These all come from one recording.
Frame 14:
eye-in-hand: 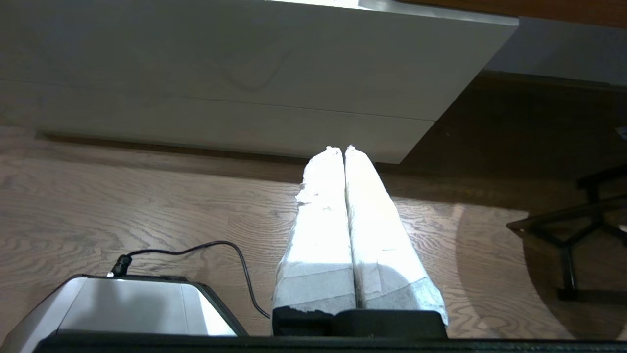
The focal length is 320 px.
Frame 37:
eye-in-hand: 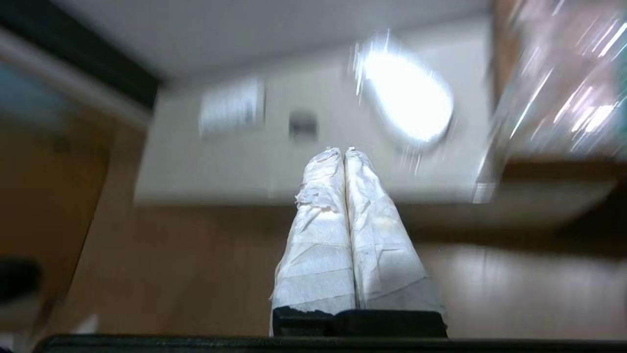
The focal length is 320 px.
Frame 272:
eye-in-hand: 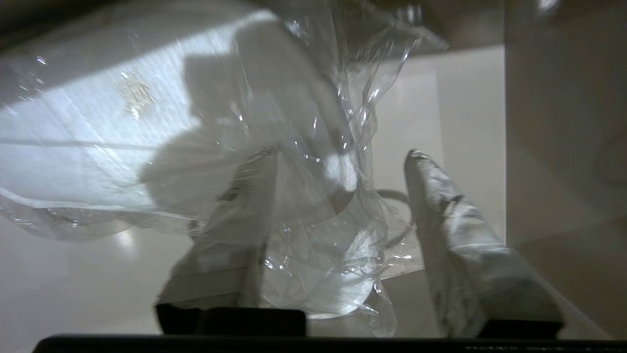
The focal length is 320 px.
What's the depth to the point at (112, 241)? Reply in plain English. The z-distance from the camera to the point at (112, 241) is 26.7 cm.
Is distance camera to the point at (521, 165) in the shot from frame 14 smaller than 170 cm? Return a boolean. True
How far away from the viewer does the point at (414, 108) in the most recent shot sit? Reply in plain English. Looking through the camera, the point at (414, 108) in the most recent shot is about 26.2 cm away.
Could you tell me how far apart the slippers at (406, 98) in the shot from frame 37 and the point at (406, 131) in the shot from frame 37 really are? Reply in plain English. The distance of the slippers at (406, 98) in the shot from frame 37 from the point at (406, 131) in the shot from frame 37 is about 7.2 cm.
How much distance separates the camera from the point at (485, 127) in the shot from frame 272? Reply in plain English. Relative to the camera, the point at (485, 127) in the shot from frame 272 sits at a depth of 27.3 cm.
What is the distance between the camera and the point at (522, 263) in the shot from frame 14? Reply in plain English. The estimated depth of the point at (522, 263) in the shot from frame 14 from the camera is 87.8 cm.
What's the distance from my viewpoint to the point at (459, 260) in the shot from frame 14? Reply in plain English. Relative to the camera, the point at (459, 260) in the shot from frame 14 sits at a depth of 86.1 cm.
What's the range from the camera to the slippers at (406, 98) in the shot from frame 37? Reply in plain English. The distance from the camera to the slippers at (406, 98) in the shot from frame 37 is 64.2 cm.
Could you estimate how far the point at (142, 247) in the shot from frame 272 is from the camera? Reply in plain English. Relative to the camera, the point at (142, 247) in the shot from frame 272 sits at a depth of 26.9 cm.
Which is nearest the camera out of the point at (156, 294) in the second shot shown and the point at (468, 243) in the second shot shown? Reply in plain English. Depth-wise, of the point at (156, 294) in the second shot shown and the point at (468, 243) in the second shot shown, the nearer is the point at (468, 243) in the second shot shown.
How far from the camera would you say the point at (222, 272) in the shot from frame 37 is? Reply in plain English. The range from the camera to the point at (222, 272) in the shot from frame 37 is 146.9 cm.
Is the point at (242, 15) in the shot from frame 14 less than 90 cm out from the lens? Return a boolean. True
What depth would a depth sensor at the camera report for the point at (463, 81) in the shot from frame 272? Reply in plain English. The point at (463, 81) in the shot from frame 272 lies at roughly 25.5 cm from the camera.
